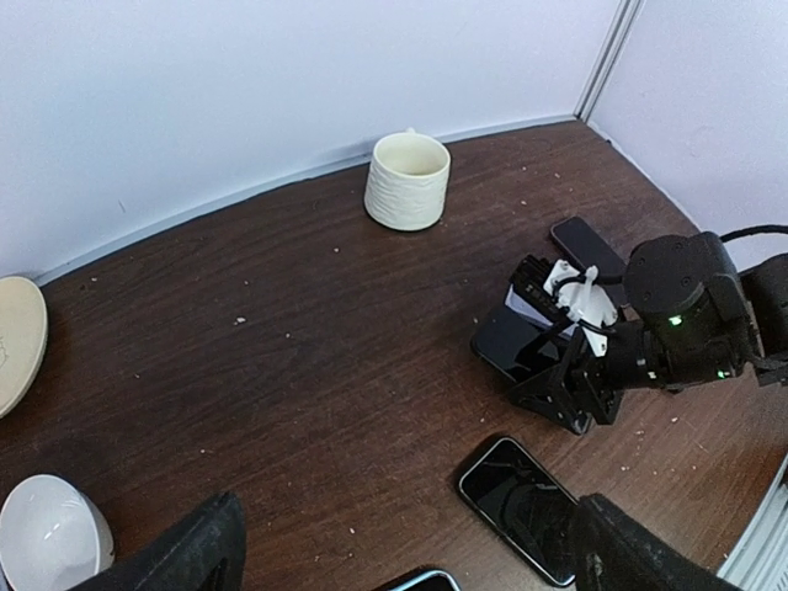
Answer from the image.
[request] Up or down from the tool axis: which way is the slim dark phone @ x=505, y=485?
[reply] Move down.
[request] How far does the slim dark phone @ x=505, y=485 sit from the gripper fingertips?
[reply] Estimated at 28.8 cm.
